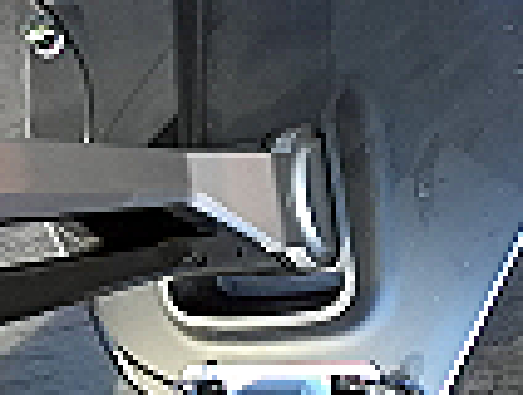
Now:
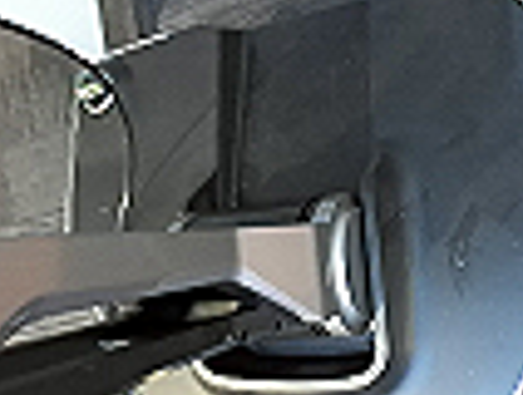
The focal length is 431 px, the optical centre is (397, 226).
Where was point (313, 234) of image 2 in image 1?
[271, 162]
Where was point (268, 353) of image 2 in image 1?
[242, 294]
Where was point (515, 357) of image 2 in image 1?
[479, 282]
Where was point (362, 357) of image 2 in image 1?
[332, 291]
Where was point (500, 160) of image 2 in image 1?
[462, 88]
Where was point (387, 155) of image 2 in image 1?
[349, 89]
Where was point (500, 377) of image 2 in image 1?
[465, 302]
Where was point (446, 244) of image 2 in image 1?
[411, 175]
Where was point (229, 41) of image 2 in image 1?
out of view
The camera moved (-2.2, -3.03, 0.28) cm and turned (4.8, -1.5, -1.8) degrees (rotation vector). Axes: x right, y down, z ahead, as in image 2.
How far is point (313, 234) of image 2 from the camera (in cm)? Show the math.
Match in image 1: (271, 162)
Lens distortion: small
With the camera's turn undone = (271, 162) rotated by (-4.8, 1.5, 1.8) degrees = (286, 195)
Parallax in y = 195 - 234 = -39 px
Pixels from centre = 195 - 226 = -31 px
Depth = (focal length × move down - pixels from centre × move ahead) / parallax = (431 × (-3.03) - (-31) × 0.28) / (-39) = (-1305.93 - (-8.68)) / (-39) = -1297.25 / (-39) = 33.3 cm
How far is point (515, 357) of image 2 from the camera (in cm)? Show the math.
Match in image 1: (479, 282)
Lens distortion: small
With the camera's turn undone = (479, 282) rotated by (-4.8, 1.5, 1.8) degrees = (490, 322)
Parallax in y = 322 - 357 = -35 px
Pixels from centre = 322 - 226 = 96 px
Depth = (focal length × move down - pixels from centre × move ahead) / parallax = (431 × (-3.03) - 96 × 0.28) / (-35) = (-1305.93 - 26.88) / (-35) = -1332.81 / (-35) = 38.1 cm
